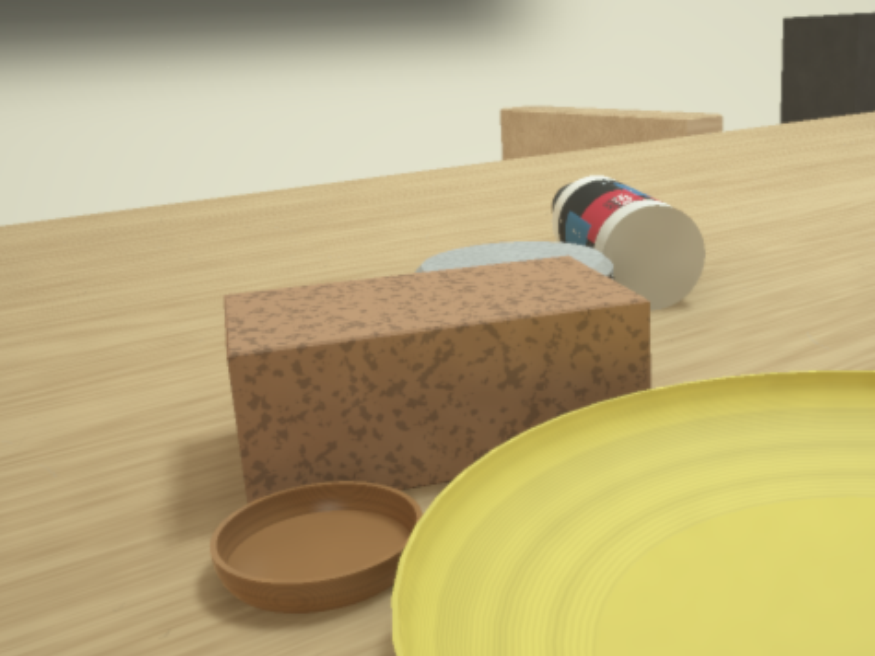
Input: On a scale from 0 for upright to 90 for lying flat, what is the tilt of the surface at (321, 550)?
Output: 90 degrees
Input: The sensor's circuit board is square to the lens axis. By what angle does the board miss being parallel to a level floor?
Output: 74 degrees
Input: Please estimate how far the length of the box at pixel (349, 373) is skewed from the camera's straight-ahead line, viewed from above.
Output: 79 degrees
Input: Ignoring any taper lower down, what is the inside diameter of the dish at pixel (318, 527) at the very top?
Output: 5 cm
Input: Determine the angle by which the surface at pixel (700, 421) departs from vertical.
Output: 55 degrees
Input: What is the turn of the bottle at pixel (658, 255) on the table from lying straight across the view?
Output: 84 degrees
